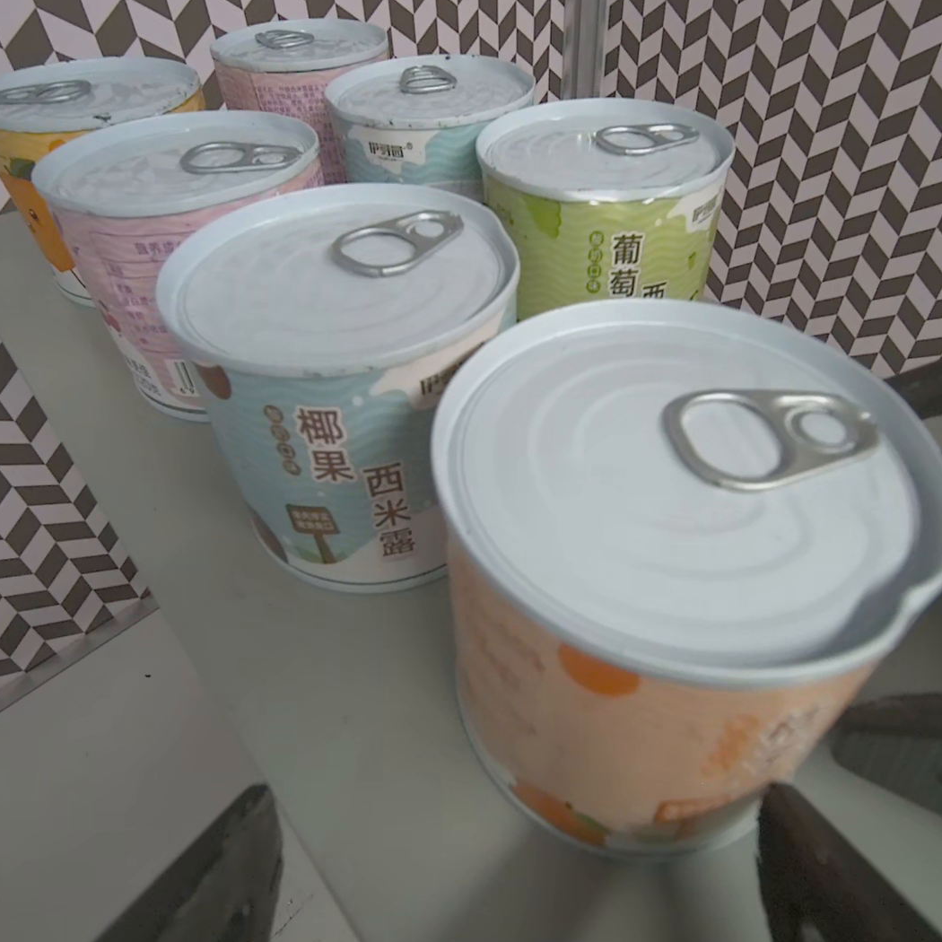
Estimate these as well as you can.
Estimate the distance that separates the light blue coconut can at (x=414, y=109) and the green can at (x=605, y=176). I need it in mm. About 81 mm, straight-line.
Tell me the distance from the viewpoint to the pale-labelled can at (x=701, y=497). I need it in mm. 86 mm, roughly.
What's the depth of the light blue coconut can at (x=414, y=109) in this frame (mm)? Looks like 207 mm.
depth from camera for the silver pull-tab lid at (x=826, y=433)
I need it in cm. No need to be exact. The silver pull-tab lid at (x=826, y=433) sits about 10 cm away.
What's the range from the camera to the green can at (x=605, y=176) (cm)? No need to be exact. 17 cm.
